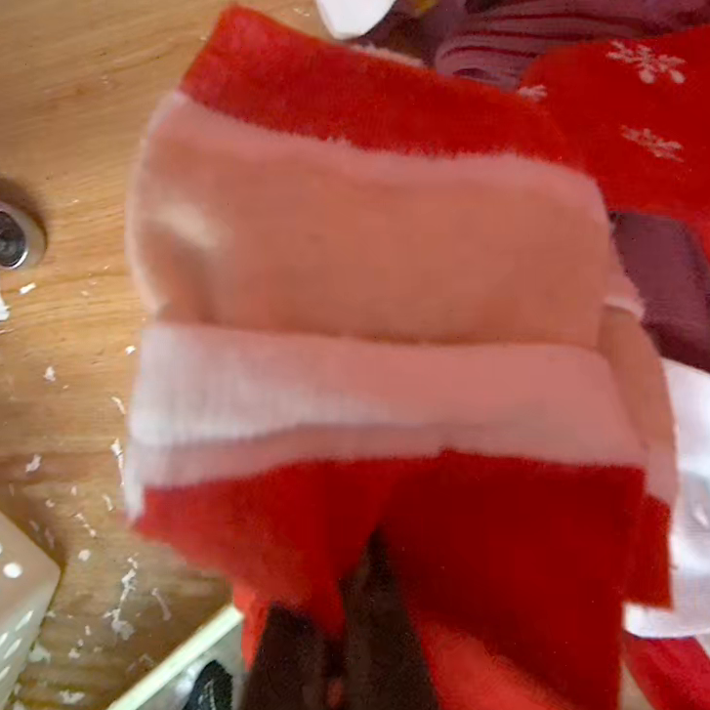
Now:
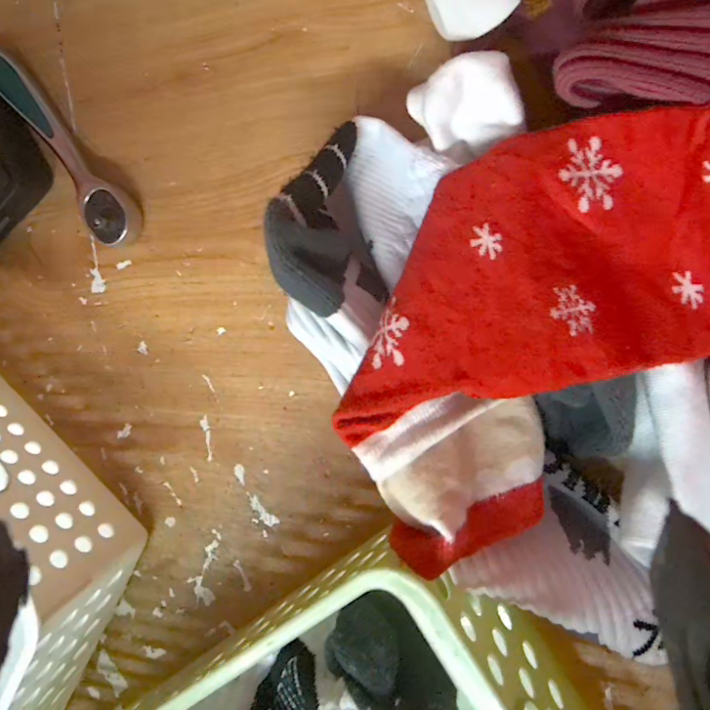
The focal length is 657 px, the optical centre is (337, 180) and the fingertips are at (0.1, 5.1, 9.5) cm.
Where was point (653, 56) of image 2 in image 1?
[522, 42]
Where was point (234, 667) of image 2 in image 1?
[139, 701]
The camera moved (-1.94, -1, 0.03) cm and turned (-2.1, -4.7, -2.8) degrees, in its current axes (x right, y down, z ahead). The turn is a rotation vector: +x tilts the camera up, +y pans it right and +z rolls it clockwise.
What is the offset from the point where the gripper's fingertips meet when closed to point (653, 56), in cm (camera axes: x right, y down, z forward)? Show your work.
Match in image 1: (522, 42)
Lens distortion: small
Without the rotation = (522, 42) rotated by (2.1, 4.7, 2.8) degrees = (591, 23)
Shift in x = 591 - 653 = -62 px
Pixels from centre = 591 - 337 = 254 px
Depth = (focal length · move right - pixels from centre · move ahead) / shift = (657 · (-1.94) - 254 · 0.03) / (-62) = (-1274.58 - 7.62) / (-62) = -1282.2 / (-62) = 20.7 cm
Right of the camera ≈ 9.9 cm
Down from the camera ≈ -3.6 cm
From the fingertips = (right, down, depth) - fingertips = (9.9, -3.6, 20.7) - (0.1, 5.1, 9.5) = (9.8, -8.7, 11.2) cm
Between the fingers? no
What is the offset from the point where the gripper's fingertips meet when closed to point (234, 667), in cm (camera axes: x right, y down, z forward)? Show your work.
Match in image 1: (139, 701)
Lens distortion: small
Without the rotation = (139, 701) rotated by (2.1, 4.7, 2.8) degrees = (178, 644)
Shift in x = 178 - 234 = -56 px
Pixels from centre = 178 - 337 = -159 px
Depth = (focal length · move right - pixels from centre · move ahead) / shift = (657 · (-1.94) - (-159) · 0.03) / (-56) = (-1274.58 - (-4.77)) / (-56) = -1269.81 / (-56) = 22.7 cm
Right of the camera ≈ -3.6 cm
Down from the camera ≈ 15.7 cm
From the fingertips = (right, down, depth) - fingertips = (-3.6, 15.7, 22.7) - (0.1, 5.1, 9.5) = (-3.7, 10.6, 13.2) cm
Between the fingers? no
